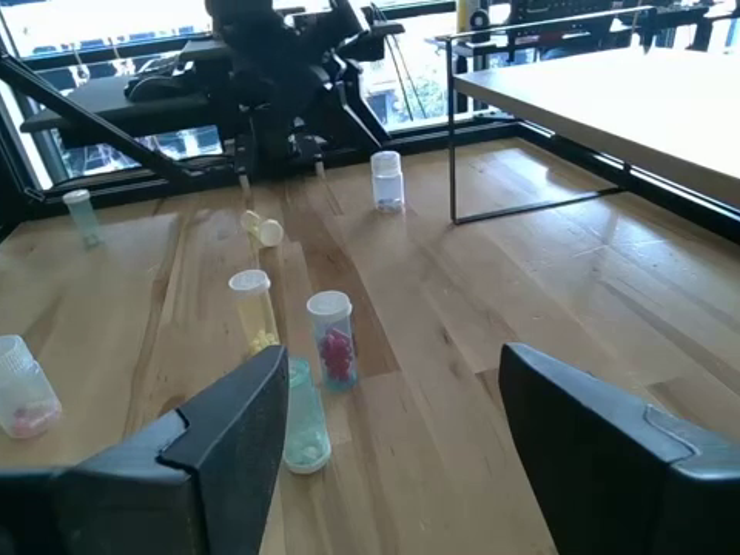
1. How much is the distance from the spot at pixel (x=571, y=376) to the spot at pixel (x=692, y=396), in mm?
~270 mm
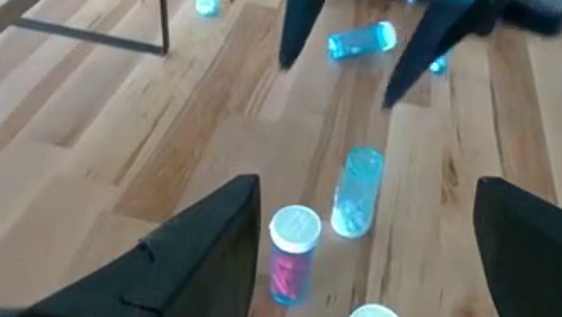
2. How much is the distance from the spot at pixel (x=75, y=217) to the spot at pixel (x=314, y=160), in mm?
~165 mm
